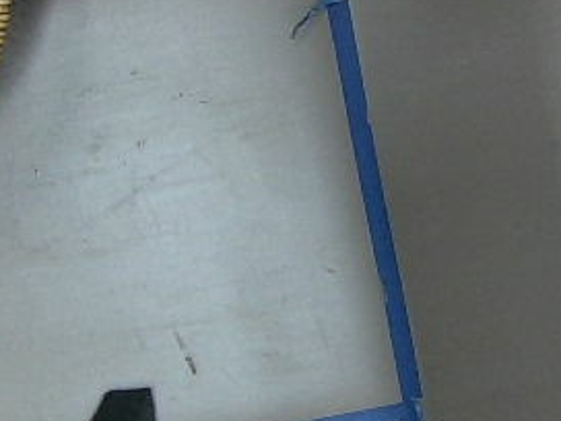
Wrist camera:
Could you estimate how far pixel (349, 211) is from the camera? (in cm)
Approx. 44.3 cm.

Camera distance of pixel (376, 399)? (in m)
Approx. 0.472 m.

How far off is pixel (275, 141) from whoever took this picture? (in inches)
Approx. 17.1 in.

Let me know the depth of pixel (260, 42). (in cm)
Approx. 42.1 cm.

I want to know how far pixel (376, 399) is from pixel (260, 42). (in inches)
Approx. 7.1 in.

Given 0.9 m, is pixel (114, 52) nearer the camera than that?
Yep.

